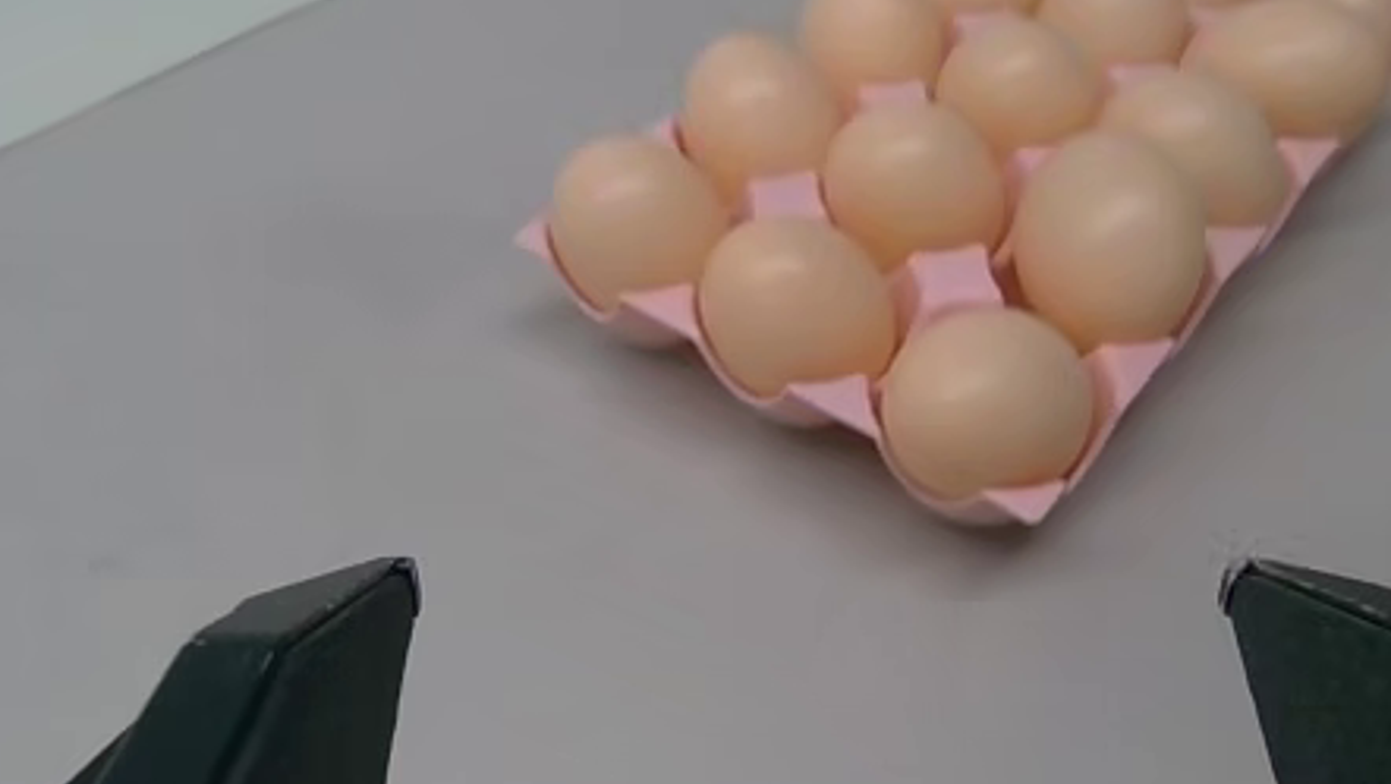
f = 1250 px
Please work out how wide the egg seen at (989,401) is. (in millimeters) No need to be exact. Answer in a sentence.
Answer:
My estimate is 41 millimetres.
